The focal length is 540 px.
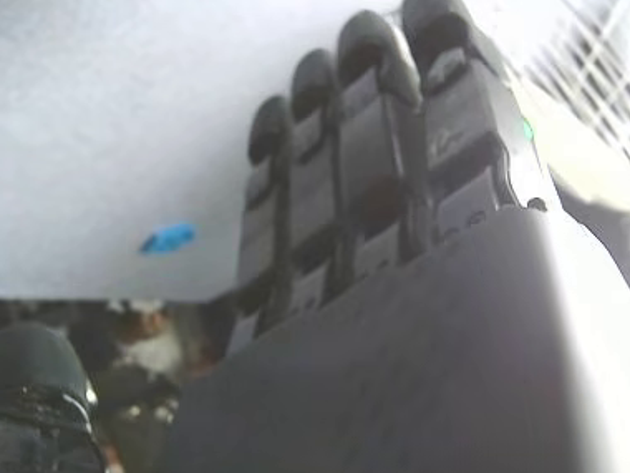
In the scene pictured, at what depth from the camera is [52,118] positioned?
26.9 centimetres

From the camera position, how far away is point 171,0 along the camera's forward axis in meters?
0.24

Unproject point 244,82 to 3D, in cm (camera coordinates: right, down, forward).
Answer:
(-4.3, -9.5, 33.1)

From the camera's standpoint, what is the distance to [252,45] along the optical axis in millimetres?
299

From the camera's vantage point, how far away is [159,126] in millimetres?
329

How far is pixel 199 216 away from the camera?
1.694 feet

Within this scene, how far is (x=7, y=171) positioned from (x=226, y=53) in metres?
0.14

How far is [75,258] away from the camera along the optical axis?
1.505 feet

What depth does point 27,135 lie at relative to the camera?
271 millimetres

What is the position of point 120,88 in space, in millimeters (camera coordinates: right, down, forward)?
(-100, -76, 275)

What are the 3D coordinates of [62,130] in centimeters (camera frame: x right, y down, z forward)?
(-13.4, -5.6, 28.3)

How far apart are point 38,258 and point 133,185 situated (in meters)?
0.11

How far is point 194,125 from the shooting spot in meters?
0.35

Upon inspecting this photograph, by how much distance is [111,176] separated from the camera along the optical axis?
1.174 ft
